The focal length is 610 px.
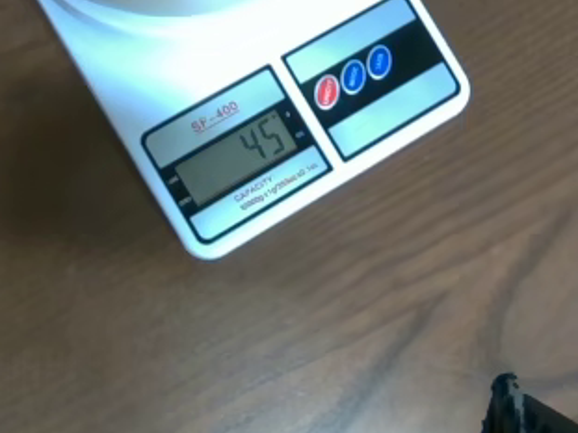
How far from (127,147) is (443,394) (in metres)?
0.18

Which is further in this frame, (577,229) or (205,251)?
(577,229)

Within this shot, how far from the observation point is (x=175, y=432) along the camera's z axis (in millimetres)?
258

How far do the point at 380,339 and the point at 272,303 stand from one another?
51 mm

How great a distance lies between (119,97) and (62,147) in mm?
41

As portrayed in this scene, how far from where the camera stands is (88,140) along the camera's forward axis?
27.5 centimetres

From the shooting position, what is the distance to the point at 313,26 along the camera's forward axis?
27.9cm

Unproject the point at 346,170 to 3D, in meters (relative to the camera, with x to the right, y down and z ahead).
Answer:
(0.025, -0.021, 0.278)

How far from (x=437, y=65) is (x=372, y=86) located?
3.3 centimetres

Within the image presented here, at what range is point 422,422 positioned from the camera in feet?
0.91

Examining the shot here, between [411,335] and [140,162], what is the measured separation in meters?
0.14

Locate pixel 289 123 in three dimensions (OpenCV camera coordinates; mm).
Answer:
(-1, -42, 273)

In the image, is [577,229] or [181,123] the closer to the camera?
[181,123]

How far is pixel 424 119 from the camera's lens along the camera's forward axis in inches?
11.31

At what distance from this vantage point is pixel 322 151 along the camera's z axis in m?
0.28

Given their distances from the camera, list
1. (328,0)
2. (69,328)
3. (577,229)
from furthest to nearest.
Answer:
1. (577,229)
2. (328,0)
3. (69,328)

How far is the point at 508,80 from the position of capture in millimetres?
314

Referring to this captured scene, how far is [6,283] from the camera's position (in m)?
0.26

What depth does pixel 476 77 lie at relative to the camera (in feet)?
1.02

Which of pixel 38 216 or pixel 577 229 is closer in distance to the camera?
pixel 38 216

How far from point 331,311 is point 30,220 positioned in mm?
143

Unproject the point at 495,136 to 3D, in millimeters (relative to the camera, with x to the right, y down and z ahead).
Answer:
(100, -39, 307)

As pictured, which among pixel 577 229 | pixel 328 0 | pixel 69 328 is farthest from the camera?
pixel 577 229
